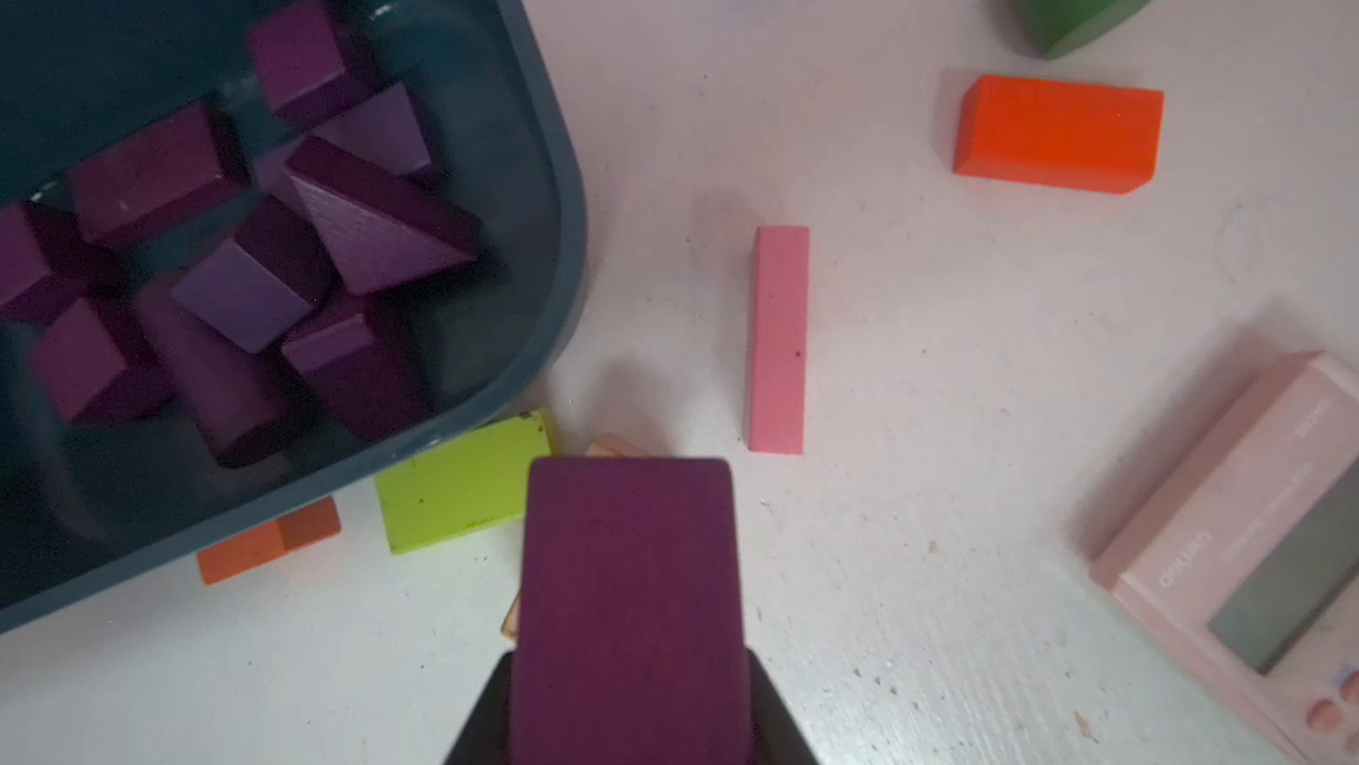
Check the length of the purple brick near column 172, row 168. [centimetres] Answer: It's about 6.4 cm long.
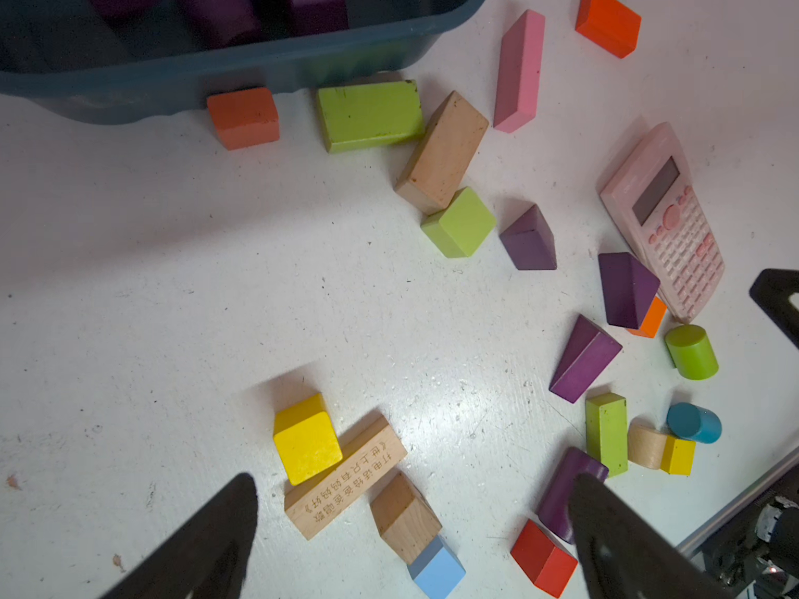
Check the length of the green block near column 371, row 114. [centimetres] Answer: It's about 5.9 cm long.
